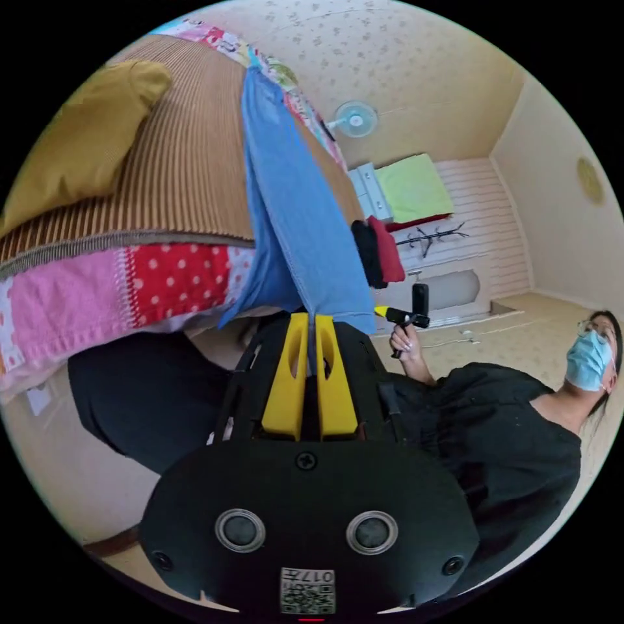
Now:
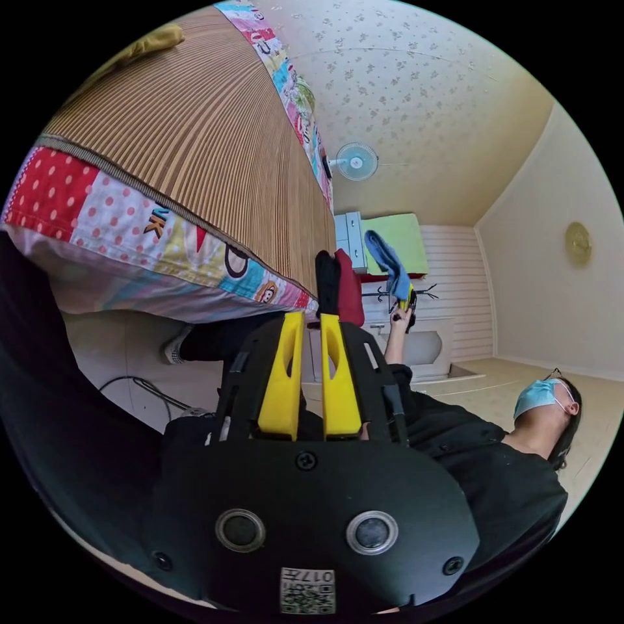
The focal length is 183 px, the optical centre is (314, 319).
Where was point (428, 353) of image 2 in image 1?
[468, 293]
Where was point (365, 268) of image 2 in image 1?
[391, 217]
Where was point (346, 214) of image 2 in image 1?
[358, 168]
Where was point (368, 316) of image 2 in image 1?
[405, 264]
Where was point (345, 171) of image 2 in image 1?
[348, 131]
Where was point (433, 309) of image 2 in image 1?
[465, 247]
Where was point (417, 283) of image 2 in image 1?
[446, 223]
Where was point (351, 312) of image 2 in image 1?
[393, 271]
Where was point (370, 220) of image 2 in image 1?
[384, 168]
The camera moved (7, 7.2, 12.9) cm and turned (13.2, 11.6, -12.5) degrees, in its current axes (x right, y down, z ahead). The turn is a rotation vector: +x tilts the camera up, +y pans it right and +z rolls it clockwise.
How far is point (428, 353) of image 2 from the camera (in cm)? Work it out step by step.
In image 1: (468, 293)
Lens distortion: too large to triangulate
Depth ≈ 214.2 cm
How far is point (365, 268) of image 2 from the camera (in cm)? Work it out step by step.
In image 1: (391, 217)
Lens distortion: too large to triangulate
Depth ≈ 212.2 cm
